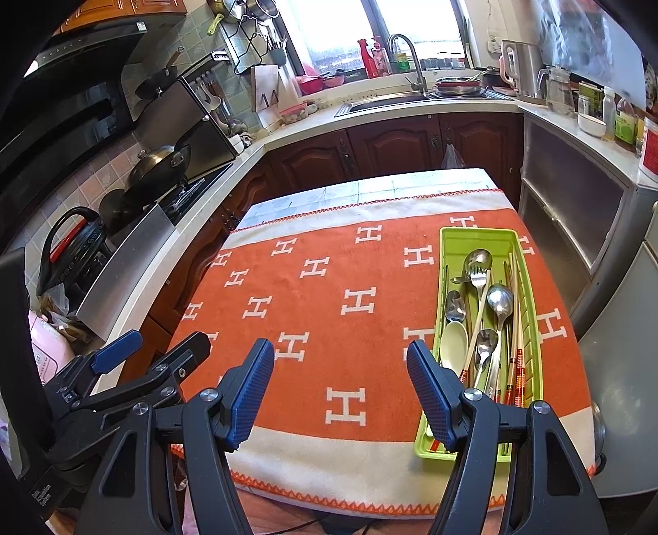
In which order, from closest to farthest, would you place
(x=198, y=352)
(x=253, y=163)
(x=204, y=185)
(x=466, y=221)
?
(x=198, y=352) < (x=466, y=221) < (x=204, y=185) < (x=253, y=163)

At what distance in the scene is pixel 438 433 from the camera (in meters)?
0.07

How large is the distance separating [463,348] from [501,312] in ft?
0.24

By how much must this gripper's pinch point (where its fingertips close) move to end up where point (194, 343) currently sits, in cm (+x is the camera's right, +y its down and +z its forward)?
(-9.0, 0.2, 0.6)

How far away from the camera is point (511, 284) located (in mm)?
299

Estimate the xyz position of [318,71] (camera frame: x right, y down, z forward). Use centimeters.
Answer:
(-12.6, -135.9, 122.5)

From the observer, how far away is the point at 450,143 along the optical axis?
88.9 cm

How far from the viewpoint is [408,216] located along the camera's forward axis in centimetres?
47.8

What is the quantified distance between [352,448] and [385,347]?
0.13 m

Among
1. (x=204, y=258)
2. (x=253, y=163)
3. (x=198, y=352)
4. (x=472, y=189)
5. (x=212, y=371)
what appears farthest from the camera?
(x=253, y=163)

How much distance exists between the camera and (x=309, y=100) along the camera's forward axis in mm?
1281

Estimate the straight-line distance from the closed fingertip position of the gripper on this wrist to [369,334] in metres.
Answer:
0.21

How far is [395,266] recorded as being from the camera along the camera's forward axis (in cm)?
39.9

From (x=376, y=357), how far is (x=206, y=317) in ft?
1.11

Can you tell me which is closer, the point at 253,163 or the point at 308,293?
the point at 308,293

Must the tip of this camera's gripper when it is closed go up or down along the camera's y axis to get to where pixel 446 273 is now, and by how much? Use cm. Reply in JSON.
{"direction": "up", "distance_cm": 4.8}

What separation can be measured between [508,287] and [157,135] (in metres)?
1.38

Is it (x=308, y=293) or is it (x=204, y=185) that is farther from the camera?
(x=204, y=185)

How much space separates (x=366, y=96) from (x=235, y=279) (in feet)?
4.62

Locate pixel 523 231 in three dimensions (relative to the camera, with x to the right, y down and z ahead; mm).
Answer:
(339, -90, 366)

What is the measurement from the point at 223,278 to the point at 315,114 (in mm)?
1143

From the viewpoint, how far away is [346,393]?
284 mm

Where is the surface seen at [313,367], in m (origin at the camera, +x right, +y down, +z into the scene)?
(-0.033, 0.115, 0.320)

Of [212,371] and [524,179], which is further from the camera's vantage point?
[524,179]

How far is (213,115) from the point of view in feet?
3.17

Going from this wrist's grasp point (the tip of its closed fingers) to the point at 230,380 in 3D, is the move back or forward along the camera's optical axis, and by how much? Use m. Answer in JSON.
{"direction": "back", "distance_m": 0.044}

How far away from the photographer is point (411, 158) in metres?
0.97
